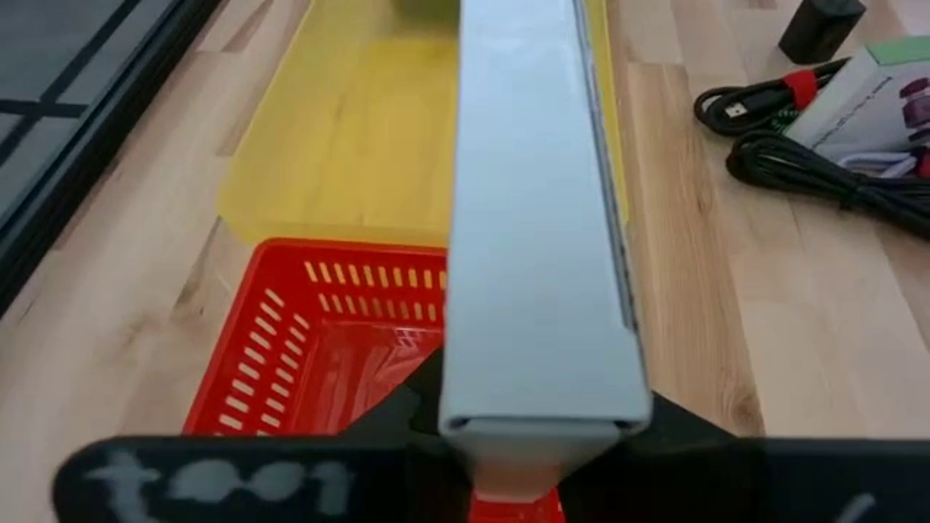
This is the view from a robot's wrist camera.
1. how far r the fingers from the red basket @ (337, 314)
Looks like 14.9 cm.
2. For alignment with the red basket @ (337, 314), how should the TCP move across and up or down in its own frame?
Go 7.6 cm left and 4.8 cm down.
